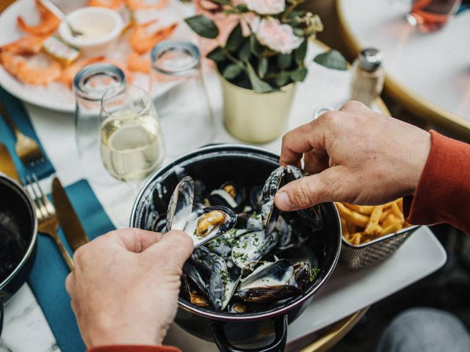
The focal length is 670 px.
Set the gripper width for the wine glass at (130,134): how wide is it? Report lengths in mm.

About 59 millimeters, judging by the image.

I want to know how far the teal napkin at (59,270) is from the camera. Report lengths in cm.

Its depth is about 61 centimeters.

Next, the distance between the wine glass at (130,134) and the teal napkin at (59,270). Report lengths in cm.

Best guess: 14 centimeters.

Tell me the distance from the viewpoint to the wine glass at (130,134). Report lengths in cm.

Maybe 64 centimeters.

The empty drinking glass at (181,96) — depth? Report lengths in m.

The empty drinking glass at (181,96) sits about 0.75 meters away.

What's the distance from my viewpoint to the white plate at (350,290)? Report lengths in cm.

It's 60 centimeters away.

